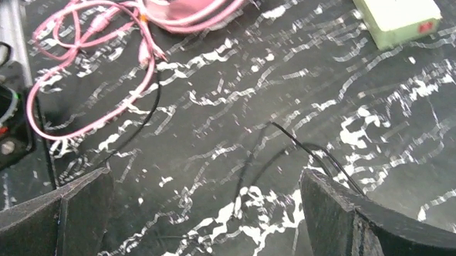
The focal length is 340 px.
Input: How far does the pink headphones near (189, 13) lie from the point of view of this shot? Answer in millimeters.
Output: 433mm
Input: how far sideways is the pink headphones near (189, 13) from the tool tip
Answer in millimeters.
Output: 31mm left
